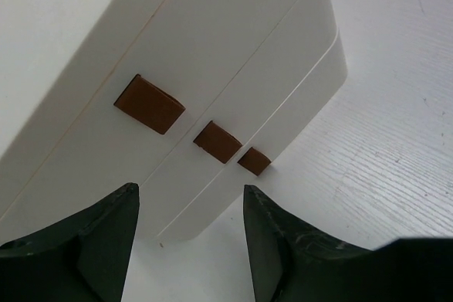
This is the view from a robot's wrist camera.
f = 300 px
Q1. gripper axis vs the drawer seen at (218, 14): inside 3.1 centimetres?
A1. No.

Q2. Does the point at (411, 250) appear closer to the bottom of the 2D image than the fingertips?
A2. Yes.

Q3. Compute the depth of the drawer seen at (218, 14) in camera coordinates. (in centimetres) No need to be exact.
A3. 16

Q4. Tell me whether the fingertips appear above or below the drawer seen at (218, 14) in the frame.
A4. Below.

